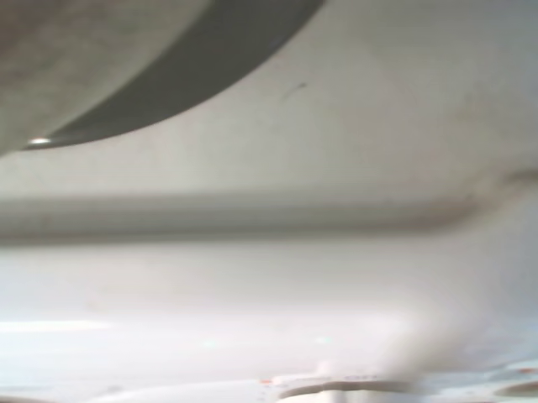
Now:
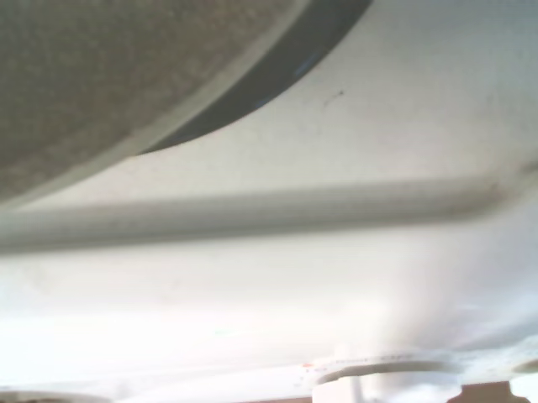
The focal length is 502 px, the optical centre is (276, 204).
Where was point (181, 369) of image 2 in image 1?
[122, 381]
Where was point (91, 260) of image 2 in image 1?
[10, 261]
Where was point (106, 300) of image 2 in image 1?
[25, 307]
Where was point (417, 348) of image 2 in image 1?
[380, 370]
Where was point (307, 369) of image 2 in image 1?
[266, 385]
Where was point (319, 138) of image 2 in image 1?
[276, 134]
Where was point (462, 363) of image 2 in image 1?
[435, 384]
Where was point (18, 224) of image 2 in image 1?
out of view
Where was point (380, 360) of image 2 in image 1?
[344, 379]
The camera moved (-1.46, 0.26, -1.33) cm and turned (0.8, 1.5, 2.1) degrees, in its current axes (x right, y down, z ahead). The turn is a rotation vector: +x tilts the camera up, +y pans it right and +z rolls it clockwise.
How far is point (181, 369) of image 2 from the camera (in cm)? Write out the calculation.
Match in image 1: (122, 381)
Lens distortion: small
Corrected for the turn = (122, 381) rotated by (-0.8, -1.5, -2.1) degrees = (114, 396)
Shift in x = 114 - 181 = -67 px
Pixels from centre = 114 - 276 = -162 px
Depth = (focal length * move right - pixels from centre * move ahead) / shift = (502 * (-1.46) - (-162) * (-1.33)) / (-67) = (-732.92 - 215.46) / (-67) = -948.38 / (-67) = 14.2 cm
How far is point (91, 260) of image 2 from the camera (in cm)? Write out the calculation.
Match in image 1: (10, 261)
Lens distortion: small
Corrected for the turn = (10, 261) rotated by (-0.8, -1.5, -2.1) degrees = (-5, 279)
Shift in x = -5 - 91 = -96 px
Pixels from centre = -5 - 276 = -281 px
Depth = (focal length * move right - pixels from centre * move ahead) / shift = (502 * (-1.46) - (-281) * (-1.33)) / (-96) = (-732.92 - 373.73) / (-96) = -1106.65 / (-96) = 11.5 cm
